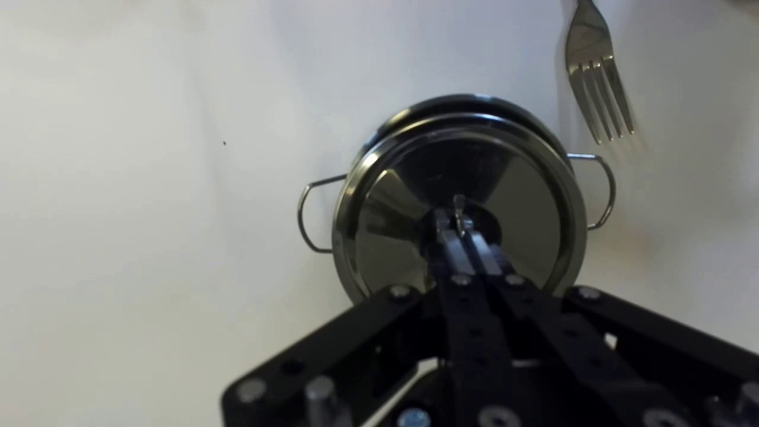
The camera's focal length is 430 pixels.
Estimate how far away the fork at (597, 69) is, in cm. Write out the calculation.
True span ≈ 2.4 cm
Edges: (568, 78), (615, 65)
Apparent span = √((615 - 568)² + (78 - 65)²) = 49 px
Distance = focal length · true span / apparent span = 430 · 2.4 / 49 = 21.1 cm
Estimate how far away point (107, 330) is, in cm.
26.8
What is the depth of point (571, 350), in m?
0.093
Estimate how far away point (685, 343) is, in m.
0.102
